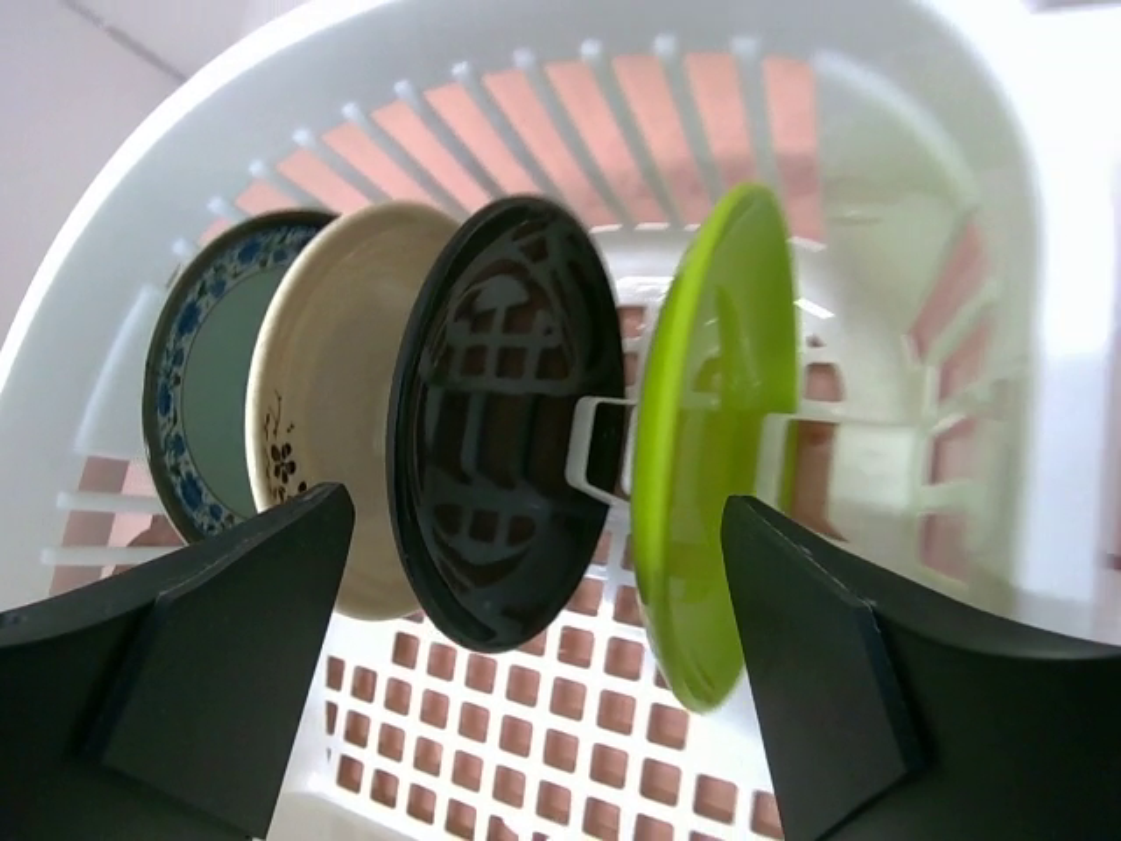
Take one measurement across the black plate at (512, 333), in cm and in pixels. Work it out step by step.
Physical size: about 13.8 cm
Opposite edges: (472, 648), (533, 198)
Size in the image = sqrt((533 - 472)^2 + (648 - 198)^2) = 454 px
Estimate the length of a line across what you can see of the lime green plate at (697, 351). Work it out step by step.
Physical size: about 12.7 cm
Opposite edges: (664, 672), (761, 187)
Size in the image = sqrt((761 - 664)^2 + (672 - 187)^2) = 495 px
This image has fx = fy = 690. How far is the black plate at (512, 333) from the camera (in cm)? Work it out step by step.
Depth = focal length * physical size / size in the image = 690 * 13.8 / 454 = 21.0 cm
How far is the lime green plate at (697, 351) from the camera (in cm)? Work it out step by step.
Depth = focal length * physical size / size in the image = 690 * 12.7 / 495 = 17.7 cm
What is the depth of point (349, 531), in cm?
15.5
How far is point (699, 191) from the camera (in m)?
0.251
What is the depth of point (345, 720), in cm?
34.0
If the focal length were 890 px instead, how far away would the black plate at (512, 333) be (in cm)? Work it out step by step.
Depth = focal length * physical size / size in the image = 890 * 13.8 / 454 = 27.1 cm
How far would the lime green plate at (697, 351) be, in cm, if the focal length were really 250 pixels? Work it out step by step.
Depth = focal length * physical size / size in the image = 250 * 12.7 / 495 = 6.4 cm
